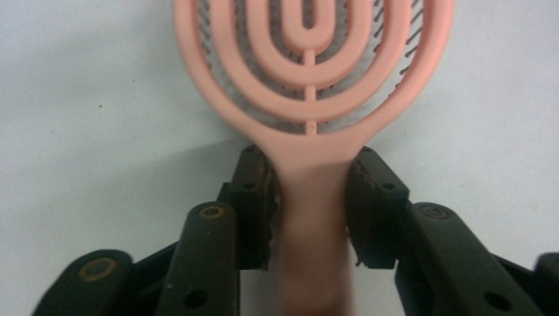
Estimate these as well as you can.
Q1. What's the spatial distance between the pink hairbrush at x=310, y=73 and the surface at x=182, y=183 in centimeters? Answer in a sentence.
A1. It comes to 6.5 centimetres.

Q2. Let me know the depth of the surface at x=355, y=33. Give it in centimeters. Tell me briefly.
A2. Close to 7.3 centimetres.

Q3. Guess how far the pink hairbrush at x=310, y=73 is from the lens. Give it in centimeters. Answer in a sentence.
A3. Its depth is about 7.4 centimetres.

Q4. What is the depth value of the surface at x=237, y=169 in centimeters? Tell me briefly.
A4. About 7.9 centimetres from the camera.

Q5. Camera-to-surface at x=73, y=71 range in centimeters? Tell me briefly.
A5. Looks like 10.8 centimetres.

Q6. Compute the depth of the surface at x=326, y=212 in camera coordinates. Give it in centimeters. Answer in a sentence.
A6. I'd say 7.9 centimetres.

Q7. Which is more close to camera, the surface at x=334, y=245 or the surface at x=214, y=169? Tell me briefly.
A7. The surface at x=334, y=245, I think.

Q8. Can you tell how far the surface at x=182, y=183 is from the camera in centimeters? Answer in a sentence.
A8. It's 10.9 centimetres away.

